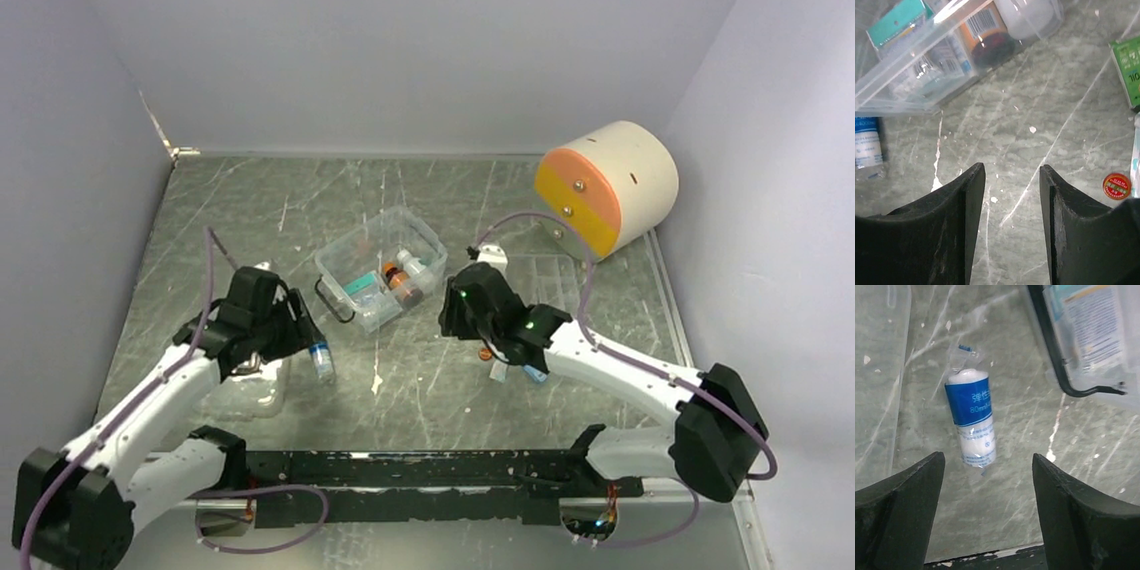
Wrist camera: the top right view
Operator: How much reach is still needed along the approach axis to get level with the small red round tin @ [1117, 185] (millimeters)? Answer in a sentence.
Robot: That'd be 28 millimeters.
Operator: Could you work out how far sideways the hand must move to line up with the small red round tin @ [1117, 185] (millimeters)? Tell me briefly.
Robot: Close to 96 millimeters right.
